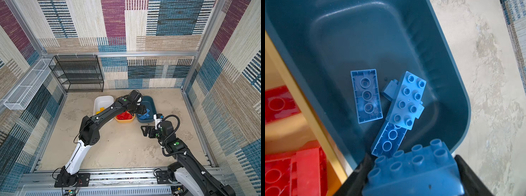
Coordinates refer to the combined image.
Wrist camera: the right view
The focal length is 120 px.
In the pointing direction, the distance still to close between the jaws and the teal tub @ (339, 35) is 115 mm.
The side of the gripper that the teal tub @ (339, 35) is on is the left.
